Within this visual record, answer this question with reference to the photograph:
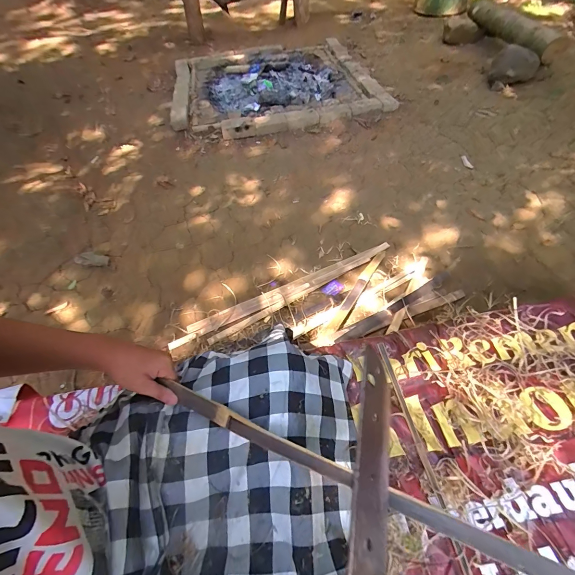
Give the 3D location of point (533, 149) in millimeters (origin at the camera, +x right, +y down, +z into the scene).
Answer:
(1334, -747, 1722)

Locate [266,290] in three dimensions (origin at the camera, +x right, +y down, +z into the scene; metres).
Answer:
(-0.088, 0.013, 1.333)

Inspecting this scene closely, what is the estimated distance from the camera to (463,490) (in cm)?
52.2

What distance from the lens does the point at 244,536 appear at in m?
0.396

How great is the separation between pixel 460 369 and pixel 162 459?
574 mm

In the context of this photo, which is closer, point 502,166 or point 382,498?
point 382,498

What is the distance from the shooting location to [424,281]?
127.7 centimetres

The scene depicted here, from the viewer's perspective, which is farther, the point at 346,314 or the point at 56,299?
the point at 56,299

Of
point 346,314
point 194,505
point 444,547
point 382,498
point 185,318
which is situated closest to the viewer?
point 382,498

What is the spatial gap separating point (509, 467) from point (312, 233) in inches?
44.57

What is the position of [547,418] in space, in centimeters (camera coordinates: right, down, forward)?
(48.9, 24.5, 59.6)

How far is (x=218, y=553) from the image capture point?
392mm

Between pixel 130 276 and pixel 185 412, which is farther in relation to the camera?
pixel 130 276

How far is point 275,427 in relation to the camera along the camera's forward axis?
422mm

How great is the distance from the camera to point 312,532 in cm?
37.3

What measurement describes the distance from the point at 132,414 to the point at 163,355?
0.298 feet

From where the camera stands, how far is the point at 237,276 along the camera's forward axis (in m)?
1.419

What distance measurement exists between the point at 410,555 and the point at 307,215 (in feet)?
4.440

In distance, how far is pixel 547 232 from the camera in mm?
1413

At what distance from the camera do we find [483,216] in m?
1.479

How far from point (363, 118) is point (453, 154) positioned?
578 mm

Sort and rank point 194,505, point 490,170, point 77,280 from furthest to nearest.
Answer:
1. point 490,170
2. point 77,280
3. point 194,505

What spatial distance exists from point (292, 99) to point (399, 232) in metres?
1.381
